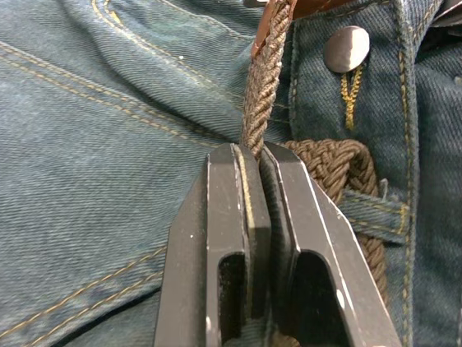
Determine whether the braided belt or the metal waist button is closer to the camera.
The braided belt
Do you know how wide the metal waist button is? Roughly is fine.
16 millimeters
